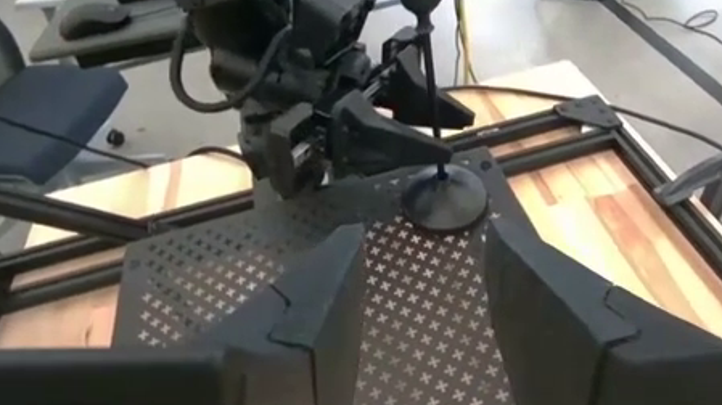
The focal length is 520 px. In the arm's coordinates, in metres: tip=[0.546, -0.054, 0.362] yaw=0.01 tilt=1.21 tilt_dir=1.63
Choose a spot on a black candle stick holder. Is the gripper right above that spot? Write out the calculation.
Black candle stick holder: at (444, 196)
Where the gripper would land: below the picture
Offset right in the picture ~ 0.008 m
Offset up in the picture ~ 0.213 m
Picture right, in the arm's axes = (cos(yaw), sin(yaw)) = (cos(0.01), sin(0.01)) = (1.000, 0.010)
Picture up, in the arm's axes = (-sin(yaw), cos(yaw)) = (-0.010, 1.000)
Move = offset right * picture right + offset up * picture up = 0.008 * (1.000, 0.010) + 0.213 * (-0.010, 1.000) = (0.006, 0.213) m
Goal = tip + move = (0.546, -0.054) + (0.006, 0.213) = (0.552, 0.159) m
Length of the move = sqrt(0.006**2 + 0.213**2) = 0.213 m
Lined up (within 0.02 m)? 0.213 >= 0.02, so no
